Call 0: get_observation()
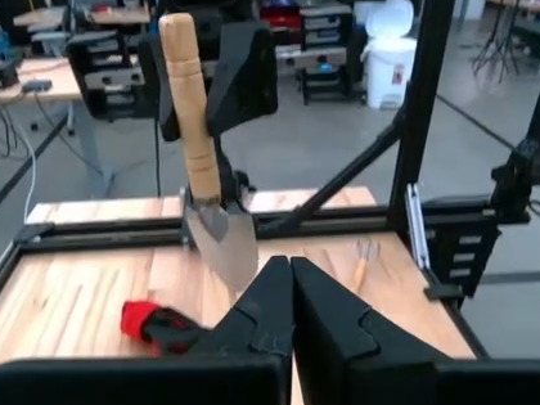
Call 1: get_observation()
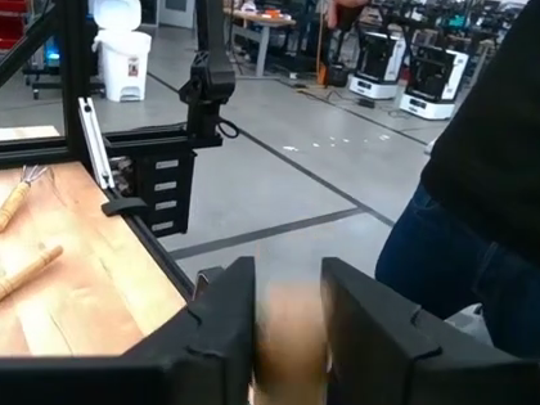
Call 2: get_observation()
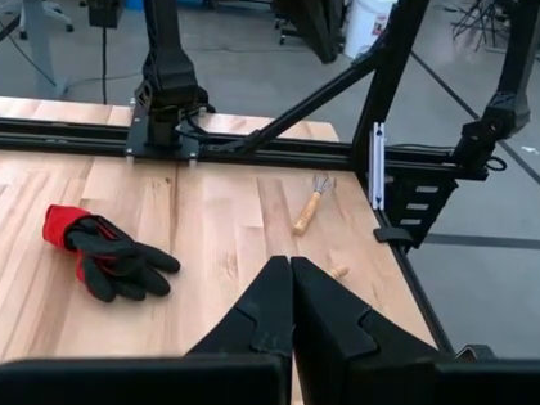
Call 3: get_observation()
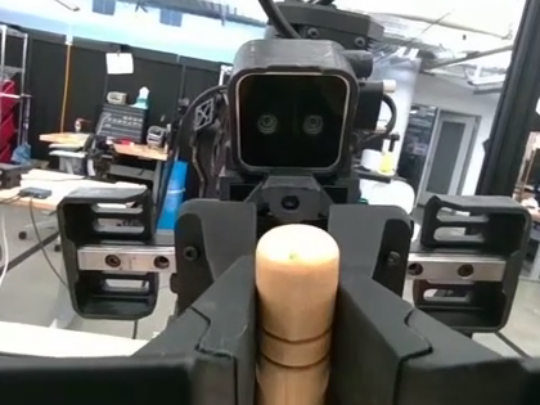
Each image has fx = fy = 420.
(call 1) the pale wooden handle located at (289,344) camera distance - 0.3 ft
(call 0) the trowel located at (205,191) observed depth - 0.8 ft
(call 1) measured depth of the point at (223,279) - 0.3 ft
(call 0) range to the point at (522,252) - 7.2 ft
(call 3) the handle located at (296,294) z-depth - 0.3 ft
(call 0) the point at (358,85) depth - 14.5 ft
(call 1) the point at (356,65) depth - 18.3 ft
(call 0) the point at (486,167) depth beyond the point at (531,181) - 7.3 ft
